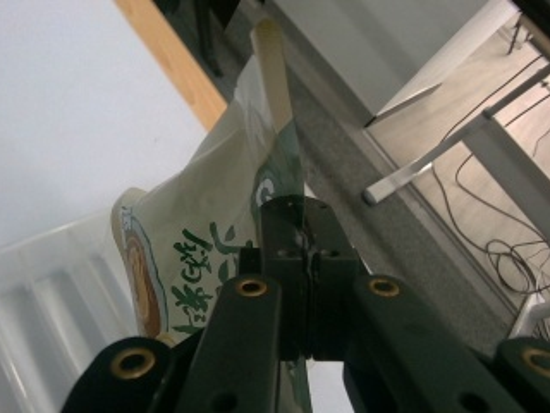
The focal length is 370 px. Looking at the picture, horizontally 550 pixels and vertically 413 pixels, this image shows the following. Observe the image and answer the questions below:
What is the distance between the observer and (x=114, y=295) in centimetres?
26.0

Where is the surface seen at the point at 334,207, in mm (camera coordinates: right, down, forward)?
(224, 3, 1430)

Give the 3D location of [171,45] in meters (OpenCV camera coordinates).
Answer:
(-0.123, -0.189, 0.434)

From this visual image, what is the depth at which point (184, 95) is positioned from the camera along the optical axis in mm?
404

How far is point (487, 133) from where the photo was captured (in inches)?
56.97

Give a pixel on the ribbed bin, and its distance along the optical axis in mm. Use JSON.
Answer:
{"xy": [7, 317], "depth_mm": 225}

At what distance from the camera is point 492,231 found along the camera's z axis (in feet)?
6.09

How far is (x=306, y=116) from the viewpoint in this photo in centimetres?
160.0

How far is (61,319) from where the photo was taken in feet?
0.78

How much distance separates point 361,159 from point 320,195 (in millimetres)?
337

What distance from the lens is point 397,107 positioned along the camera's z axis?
190.7 cm

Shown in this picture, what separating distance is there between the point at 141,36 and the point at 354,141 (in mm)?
1360

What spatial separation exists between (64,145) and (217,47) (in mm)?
1377

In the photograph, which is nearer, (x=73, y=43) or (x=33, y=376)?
(x=33, y=376)

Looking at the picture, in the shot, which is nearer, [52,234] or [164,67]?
[52,234]

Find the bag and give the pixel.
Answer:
(193, 250)

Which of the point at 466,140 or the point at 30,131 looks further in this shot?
the point at 466,140

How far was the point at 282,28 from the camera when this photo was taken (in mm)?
1796

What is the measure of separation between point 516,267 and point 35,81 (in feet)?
6.73
